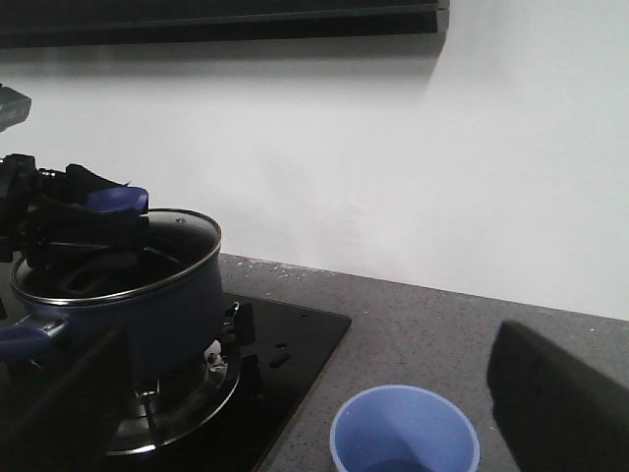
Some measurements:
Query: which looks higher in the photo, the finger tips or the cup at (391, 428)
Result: The finger tips.
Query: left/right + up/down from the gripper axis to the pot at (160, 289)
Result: 0.116 m left, 0.100 m down.
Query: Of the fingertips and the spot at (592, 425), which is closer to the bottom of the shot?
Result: The spot at (592, 425).
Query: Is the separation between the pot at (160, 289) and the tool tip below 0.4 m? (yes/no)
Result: Yes.
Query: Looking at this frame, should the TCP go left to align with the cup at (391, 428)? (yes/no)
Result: No.
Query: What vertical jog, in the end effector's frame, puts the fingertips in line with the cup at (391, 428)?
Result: 0.162 m down.
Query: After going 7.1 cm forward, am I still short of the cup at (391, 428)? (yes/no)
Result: Yes.
